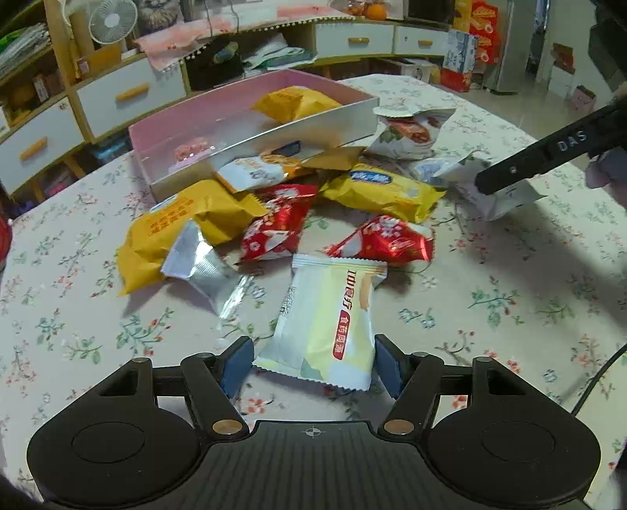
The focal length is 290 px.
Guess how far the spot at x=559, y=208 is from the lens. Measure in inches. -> 9.3 inches.
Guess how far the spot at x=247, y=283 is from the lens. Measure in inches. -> 7.7 inches.
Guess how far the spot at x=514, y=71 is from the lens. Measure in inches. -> 54.0 inches.
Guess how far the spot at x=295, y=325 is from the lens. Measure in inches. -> 6.0 inches.
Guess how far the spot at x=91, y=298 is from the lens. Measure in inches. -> 7.4 inches.
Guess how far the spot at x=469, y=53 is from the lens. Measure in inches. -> 46.5 inches.
